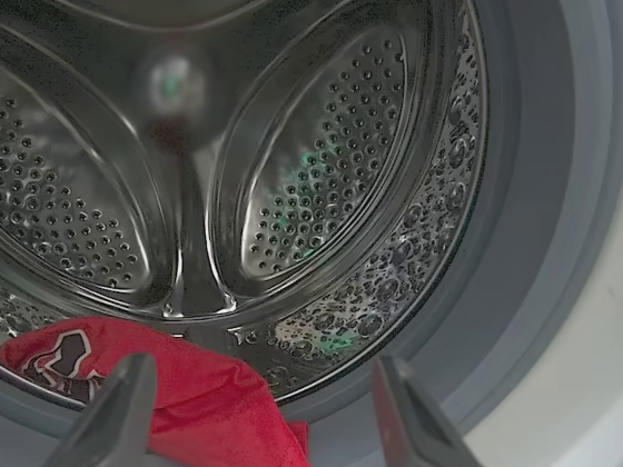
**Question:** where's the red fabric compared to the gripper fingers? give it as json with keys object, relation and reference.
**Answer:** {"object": "red fabric", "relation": "between", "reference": "gripper fingers"}

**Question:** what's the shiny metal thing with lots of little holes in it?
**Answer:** it's the drum of a washing machine or dryer.

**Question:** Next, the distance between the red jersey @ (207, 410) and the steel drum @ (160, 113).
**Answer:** approximately 33cm

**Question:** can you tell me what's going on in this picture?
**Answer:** a gripper is at the opening of a front-loading laundry machine, with a red piece of fabric lying at the bottom of the opening between its fingers.

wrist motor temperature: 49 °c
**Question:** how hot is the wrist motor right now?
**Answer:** the wrist motor is at 49 °c.

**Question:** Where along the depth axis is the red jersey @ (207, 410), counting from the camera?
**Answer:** approximately 27cm

